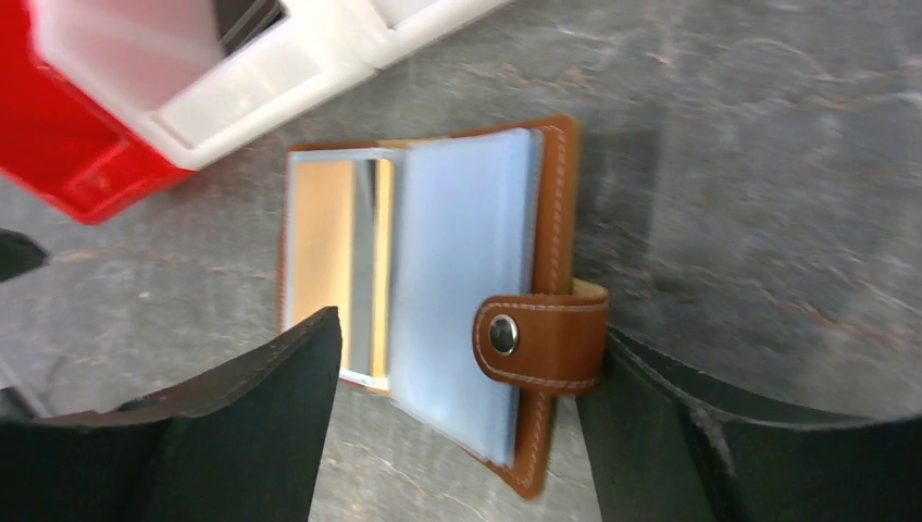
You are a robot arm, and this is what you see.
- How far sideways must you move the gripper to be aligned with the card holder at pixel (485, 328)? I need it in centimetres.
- right: 0.8 cm
